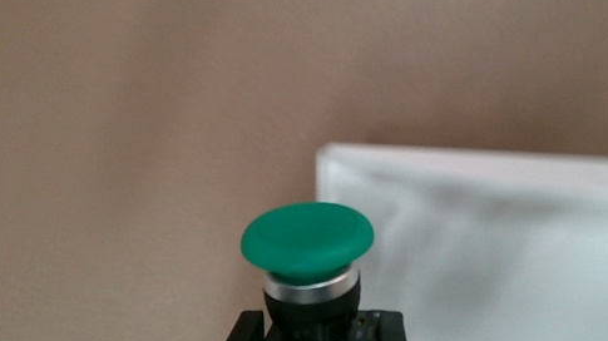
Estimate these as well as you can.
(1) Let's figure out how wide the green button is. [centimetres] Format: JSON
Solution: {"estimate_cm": 3.7}
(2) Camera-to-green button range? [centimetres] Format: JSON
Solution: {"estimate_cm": 13.6}
